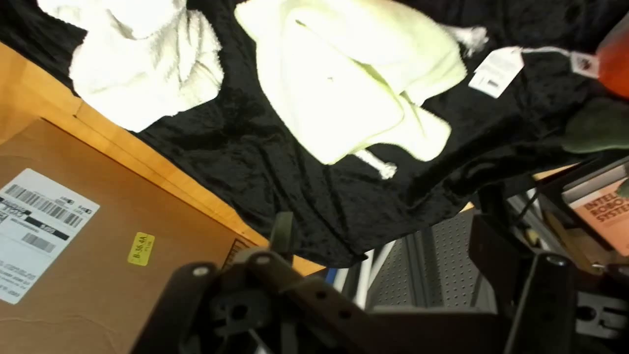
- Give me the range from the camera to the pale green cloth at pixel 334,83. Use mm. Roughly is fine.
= 326
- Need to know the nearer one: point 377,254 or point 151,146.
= point 151,146
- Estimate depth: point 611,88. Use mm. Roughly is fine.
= 295
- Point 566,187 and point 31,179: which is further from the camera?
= point 566,187
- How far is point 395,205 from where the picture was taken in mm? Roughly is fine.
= 495
